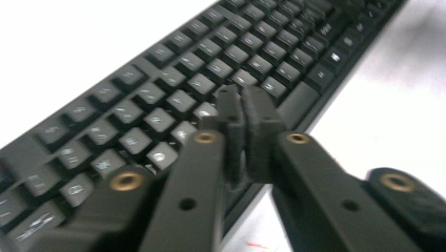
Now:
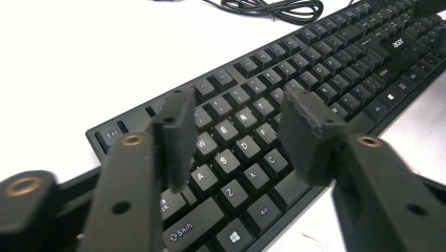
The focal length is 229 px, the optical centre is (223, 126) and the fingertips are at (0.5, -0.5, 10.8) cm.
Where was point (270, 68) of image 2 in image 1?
[189, 51]
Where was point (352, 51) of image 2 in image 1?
[288, 11]
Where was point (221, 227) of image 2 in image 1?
out of view
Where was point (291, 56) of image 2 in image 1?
[214, 30]
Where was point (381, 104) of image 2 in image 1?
[324, 68]
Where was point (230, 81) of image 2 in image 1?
[140, 77]
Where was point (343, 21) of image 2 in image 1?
out of view
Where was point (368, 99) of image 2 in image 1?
[309, 65]
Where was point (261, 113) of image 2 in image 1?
[178, 111]
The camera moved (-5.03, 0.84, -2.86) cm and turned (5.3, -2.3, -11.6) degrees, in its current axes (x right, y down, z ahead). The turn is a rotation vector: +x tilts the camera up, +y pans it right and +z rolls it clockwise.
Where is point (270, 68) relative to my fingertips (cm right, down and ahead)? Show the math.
Same point in image 1: (189, 51)
Lens distortion: small
Without the rotation = (189, 51) rotated by (-5.3, 2.3, 11.6) degrees = (212, 70)
Shift in x = 212 - 270 = -58 px
Pixels from centre = 212 - 223 = -11 px
Depth = (focal length * move right - pixels from centre * move ahead) / shift = (229 * (-5.03) - (-11) * (-2.86)) / (-58) = (-1151.87 - 31.46) / (-58) = -1183.33 / (-58) = 20.4 cm
Right of the camera = (x - centre x) * depth / focal length = (270 - 223) * 20.4 / 229 = 4.2 cm
Down from the camera = (y - centre y) * depth / focal length = (68 - 126) * 20.4 / 229 = -5.2 cm
From the fingertips = (right, down, depth) - fingertips = (4.2, -5.2, 20.4) - (0.5, -0.5, 10.8) = (3.7, -4.7, 9.6) cm
Is that point where the fingertips would close? no
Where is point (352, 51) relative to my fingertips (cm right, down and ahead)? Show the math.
Same point in image 1: (288, 11)
Lens distortion: small
Without the rotation = (288, 11) rotated by (-5.3, 2.3, 11.6) degrees = (315, 51)
Shift in x = 315 - 352 = -37 px
Pixels from centre = 315 - 223 = 92 px
Depth = (focal length * move right - pixels from centre * move ahead) / shift = (229 * (-5.03) - 92 * (-2.86)) / (-37) = (-1151.87 - (-263.12)) / (-37) = -888.75 / (-37) = 24.0 cm
Right of the camera ~ 13.7 cm
Down from the camera ~ -7.9 cm
From the fingertips = (right, down, depth) - fingertips = (13.7, -7.9, 24.0) - (0.5, -0.5, 10.8) = (13.2, -7.4, 13.2) cm
Is that point where the fingertips would close? no
